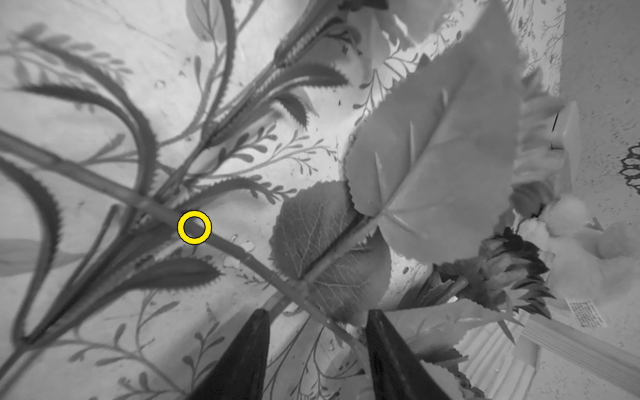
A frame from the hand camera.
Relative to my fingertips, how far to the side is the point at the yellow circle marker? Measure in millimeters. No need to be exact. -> To line the gripper up with the point at the yellow circle marker, it needs to move 51 millimeters left.
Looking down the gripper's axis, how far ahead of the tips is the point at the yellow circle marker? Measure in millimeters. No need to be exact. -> To be level with the point at the yellow circle marker, the gripper must still advance 14 millimeters.
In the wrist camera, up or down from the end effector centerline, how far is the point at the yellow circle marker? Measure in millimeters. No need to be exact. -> Relative to where the jaws point in the wrist view, the point at the yellow circle marker is 36 millimeters up.
